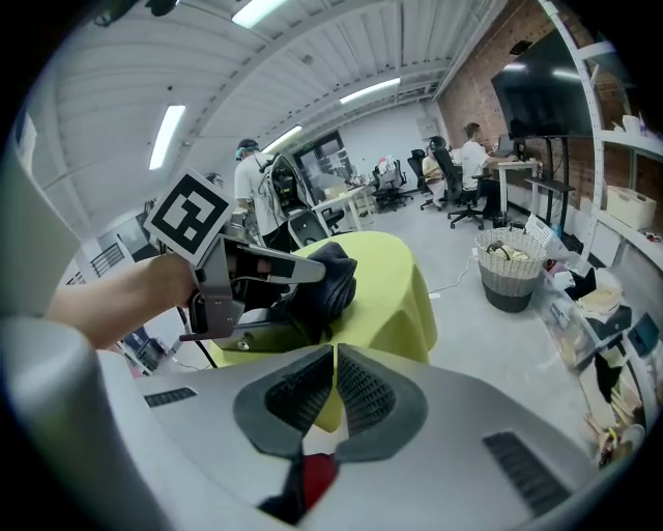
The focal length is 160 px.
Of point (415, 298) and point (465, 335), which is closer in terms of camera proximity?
point (415, 298)

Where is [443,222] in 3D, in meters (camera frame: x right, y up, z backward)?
(1.587, 0.692, -2.017)

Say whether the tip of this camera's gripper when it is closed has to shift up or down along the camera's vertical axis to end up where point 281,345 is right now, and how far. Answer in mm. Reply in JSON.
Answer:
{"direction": "down", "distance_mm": 66}

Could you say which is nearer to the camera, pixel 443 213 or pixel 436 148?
pixel 436 148

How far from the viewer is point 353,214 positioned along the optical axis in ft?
6.713

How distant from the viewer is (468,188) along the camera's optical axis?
1392 mm

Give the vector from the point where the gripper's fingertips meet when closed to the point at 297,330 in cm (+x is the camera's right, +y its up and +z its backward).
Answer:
(-4.4, -2.8, -9.0)

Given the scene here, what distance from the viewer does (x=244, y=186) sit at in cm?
100.1

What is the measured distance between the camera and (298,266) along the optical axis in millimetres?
173

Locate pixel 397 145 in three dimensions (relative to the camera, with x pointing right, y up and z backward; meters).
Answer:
(1.819, 3.710, -3.839)

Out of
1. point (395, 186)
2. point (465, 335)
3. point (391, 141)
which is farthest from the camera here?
point (391, 141)

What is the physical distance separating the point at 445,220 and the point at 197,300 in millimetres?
2731

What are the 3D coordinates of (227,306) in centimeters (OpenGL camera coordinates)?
(-11.4, -3.9, -14.3)

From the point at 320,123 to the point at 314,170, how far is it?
1.671 meters

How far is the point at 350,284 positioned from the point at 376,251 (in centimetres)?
22.3

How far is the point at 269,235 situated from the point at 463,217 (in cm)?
233.0

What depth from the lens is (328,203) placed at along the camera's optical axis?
2049 millimetres

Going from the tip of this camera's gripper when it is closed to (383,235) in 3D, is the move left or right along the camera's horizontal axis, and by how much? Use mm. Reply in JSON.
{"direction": "right", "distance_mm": 157}

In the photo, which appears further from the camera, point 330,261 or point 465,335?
point 465,335

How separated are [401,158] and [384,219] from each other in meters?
2.664

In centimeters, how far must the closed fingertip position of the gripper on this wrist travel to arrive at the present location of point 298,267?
9.4

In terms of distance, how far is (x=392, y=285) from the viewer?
277mm

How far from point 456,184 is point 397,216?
5.156ft

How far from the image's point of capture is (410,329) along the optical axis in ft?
0.805

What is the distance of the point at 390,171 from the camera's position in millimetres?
3109

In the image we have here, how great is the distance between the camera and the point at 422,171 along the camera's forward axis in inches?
99.50

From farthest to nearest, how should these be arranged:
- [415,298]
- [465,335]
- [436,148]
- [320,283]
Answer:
[436,148], [465,335], [415,298], [320,283]
